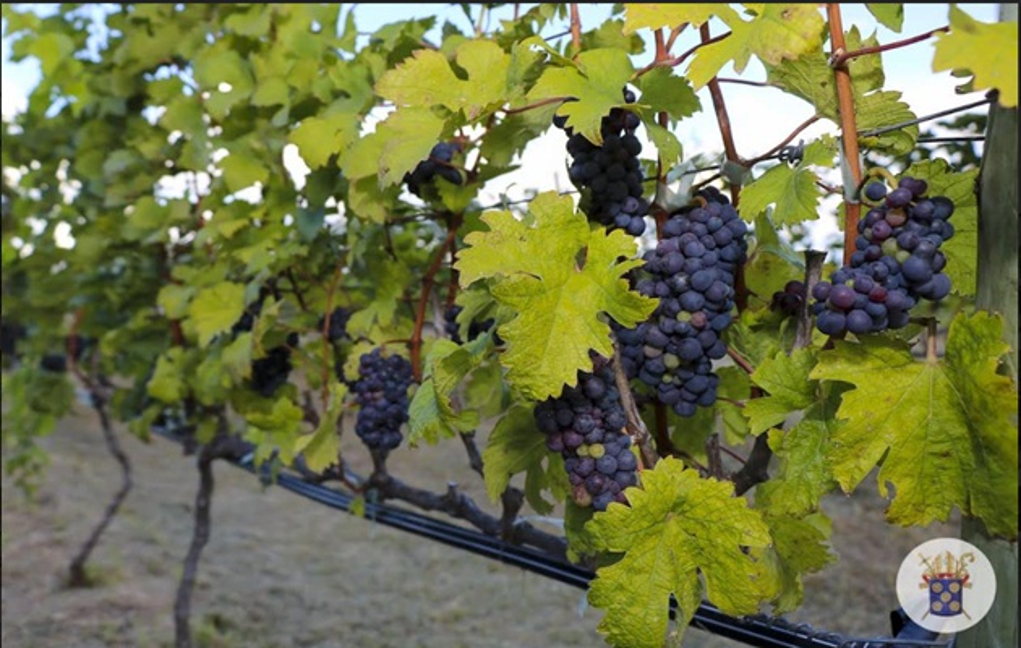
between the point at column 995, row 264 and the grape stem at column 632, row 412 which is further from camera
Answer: It would be the grape stem at column 632, row 412.
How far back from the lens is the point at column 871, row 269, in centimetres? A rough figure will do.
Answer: Roughly 86 cm from the viewpoint.
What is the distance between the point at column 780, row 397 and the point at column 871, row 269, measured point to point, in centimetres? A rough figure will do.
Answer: roughly 12 cm
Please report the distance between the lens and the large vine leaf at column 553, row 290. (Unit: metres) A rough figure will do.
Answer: 0.94 m, roughly.
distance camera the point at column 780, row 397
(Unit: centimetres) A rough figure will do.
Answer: Maybe 94 cm.
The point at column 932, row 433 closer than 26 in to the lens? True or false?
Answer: false
